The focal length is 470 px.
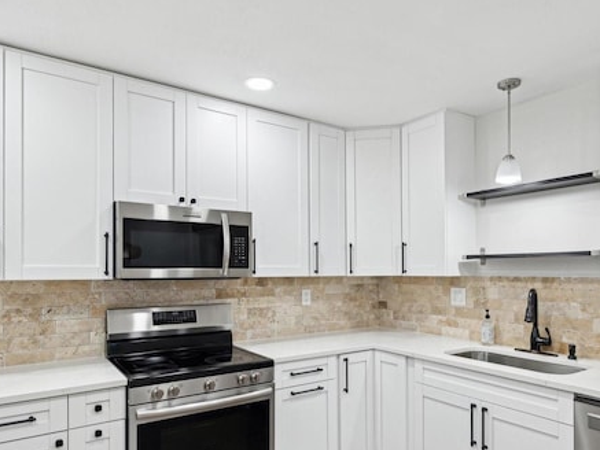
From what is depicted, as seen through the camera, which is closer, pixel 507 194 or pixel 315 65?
pixel 315 65

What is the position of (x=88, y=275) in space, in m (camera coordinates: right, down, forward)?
(-1.06, 0.26, 2.42)

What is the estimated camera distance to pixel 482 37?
84.3 inches

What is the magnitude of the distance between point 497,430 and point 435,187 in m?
1.55

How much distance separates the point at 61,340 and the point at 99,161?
3.30ft

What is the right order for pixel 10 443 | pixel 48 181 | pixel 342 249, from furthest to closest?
pixel 342 249 → pixel 48 181 → pixel 10 443

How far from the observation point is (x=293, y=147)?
3.23 m

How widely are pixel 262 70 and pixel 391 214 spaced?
1.42 metres

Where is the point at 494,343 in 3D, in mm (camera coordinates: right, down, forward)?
(1298, 790, 3010)

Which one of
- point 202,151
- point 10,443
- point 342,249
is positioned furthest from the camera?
point 342,249

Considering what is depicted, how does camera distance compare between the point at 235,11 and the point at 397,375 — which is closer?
the point at 235,11

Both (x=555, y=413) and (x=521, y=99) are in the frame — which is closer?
(x=555, y=413)

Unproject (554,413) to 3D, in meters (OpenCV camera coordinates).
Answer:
(1.16, 0.86, 2.03)

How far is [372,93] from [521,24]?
972mm

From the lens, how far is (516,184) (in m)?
2.85

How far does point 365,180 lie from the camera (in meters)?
3.48

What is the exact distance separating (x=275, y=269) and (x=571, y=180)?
1.82 m

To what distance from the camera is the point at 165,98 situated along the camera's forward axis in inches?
107

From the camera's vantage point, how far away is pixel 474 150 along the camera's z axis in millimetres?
3244

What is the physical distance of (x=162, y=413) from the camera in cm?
223

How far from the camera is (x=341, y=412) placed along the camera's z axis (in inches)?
115

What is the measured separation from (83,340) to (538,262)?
2.72m

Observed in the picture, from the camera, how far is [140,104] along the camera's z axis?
8.68 ft
